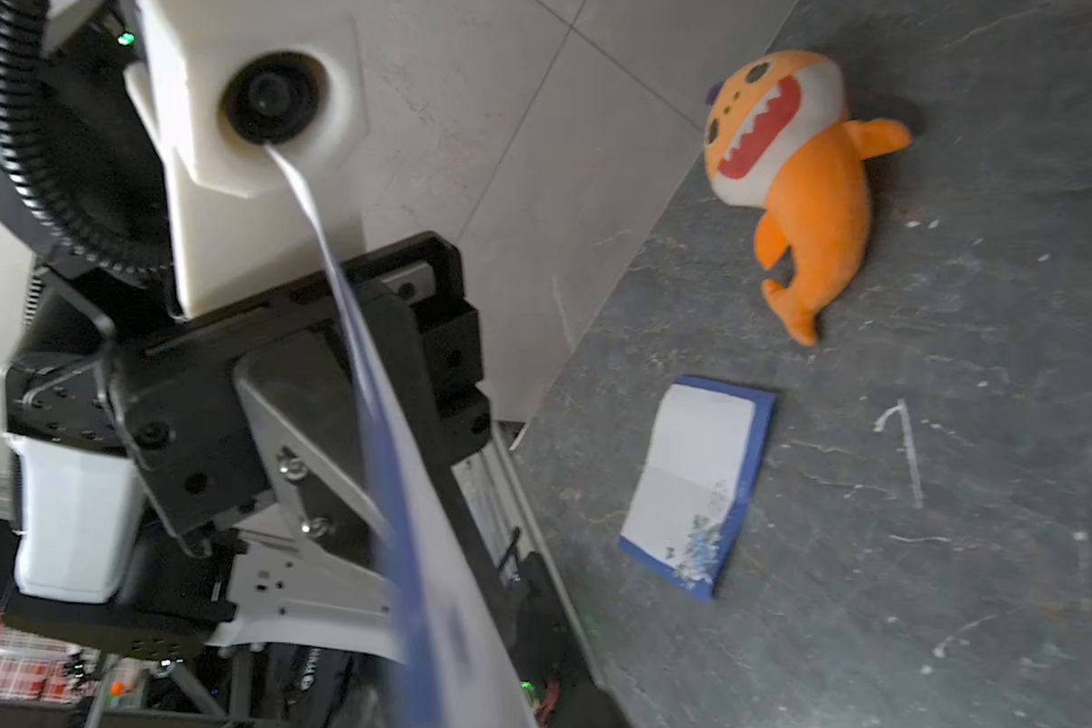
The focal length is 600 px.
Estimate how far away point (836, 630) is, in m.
0.405
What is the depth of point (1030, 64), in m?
0.405
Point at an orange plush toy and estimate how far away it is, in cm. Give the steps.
Position in the image: (785, 146)
Endpoints: (705, 156), (870, 223)
Apparent span = √((870 - 705)² + (223 - 156)²) = 178 px
Physical span ≈ 14.3 cm
Depth = focal length · physical span / apparent span = 600 · 14.3 / 178 = 48.2 cm
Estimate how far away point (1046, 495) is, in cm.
33.3
